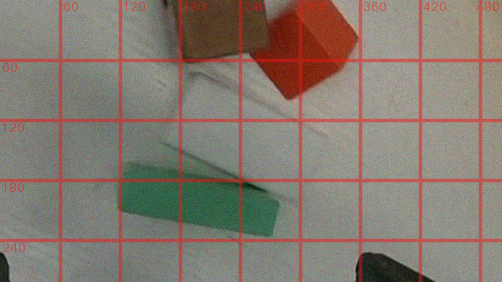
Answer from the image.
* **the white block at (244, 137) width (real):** 3 cm.
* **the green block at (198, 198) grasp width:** 2 cm.
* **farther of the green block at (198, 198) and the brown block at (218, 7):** The green block.
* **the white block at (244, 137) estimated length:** 6 cm.
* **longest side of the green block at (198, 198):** 6 cm.
